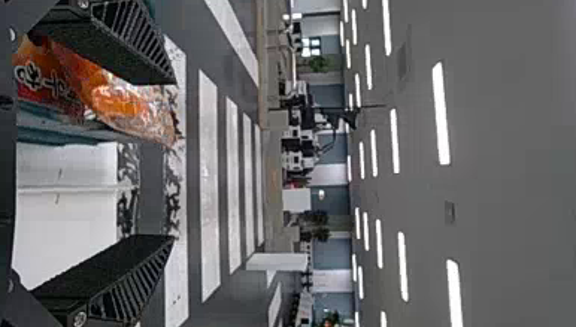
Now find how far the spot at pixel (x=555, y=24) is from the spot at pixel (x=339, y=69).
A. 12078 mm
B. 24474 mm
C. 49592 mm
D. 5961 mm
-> A
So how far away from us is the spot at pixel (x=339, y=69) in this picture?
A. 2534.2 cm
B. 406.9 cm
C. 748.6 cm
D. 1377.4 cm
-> D
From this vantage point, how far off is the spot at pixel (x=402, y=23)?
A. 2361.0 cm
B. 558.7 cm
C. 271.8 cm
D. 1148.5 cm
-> B
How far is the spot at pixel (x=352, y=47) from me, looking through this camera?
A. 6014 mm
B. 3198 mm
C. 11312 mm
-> C
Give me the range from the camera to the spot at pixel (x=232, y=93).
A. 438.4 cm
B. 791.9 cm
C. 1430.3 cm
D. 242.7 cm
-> A
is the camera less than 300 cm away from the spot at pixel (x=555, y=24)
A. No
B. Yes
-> B
